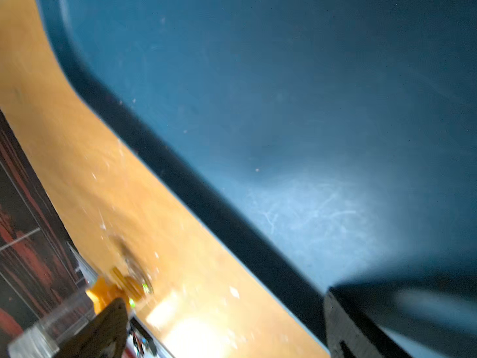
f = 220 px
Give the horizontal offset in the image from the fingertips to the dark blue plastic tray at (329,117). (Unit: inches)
right: 1.2
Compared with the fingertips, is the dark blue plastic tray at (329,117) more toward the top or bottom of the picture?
top
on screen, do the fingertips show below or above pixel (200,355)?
above
